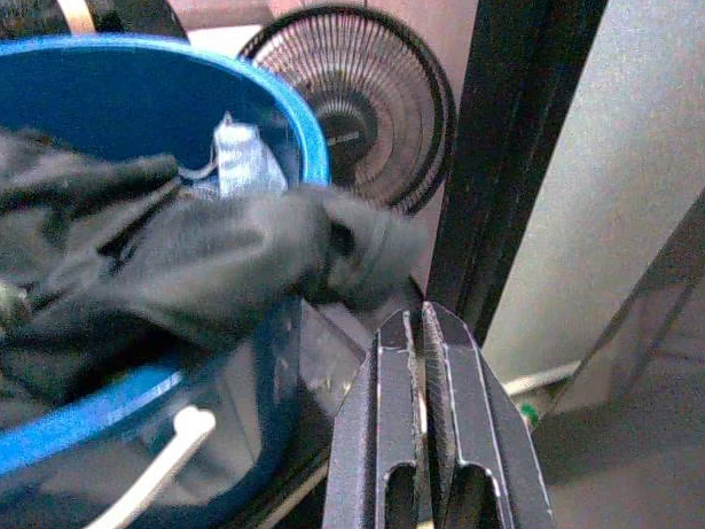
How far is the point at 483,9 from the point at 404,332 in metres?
0.485

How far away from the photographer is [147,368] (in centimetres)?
15.6

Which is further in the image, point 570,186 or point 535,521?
point 570,186

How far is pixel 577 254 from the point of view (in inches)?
25.98

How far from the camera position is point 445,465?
7.2 cm

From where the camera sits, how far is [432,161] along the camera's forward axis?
71.1 centimetres

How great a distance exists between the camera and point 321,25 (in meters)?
0.640

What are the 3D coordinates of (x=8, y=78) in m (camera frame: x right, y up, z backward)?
(-0.263, 0.142, -0.357)

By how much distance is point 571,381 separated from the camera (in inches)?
24.20

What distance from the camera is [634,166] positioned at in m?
0.557

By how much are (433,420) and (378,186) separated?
0.705 meters

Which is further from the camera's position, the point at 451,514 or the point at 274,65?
the point at 274,65

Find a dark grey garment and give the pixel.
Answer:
(216, 265)

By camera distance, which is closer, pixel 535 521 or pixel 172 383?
pixel 535 521

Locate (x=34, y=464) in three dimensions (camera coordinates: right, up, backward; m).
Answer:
(-0.095, -0.060, -0.140)

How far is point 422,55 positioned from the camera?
0.637 metres

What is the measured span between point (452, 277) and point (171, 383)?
22.36 inches

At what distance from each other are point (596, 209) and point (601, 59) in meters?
0.219
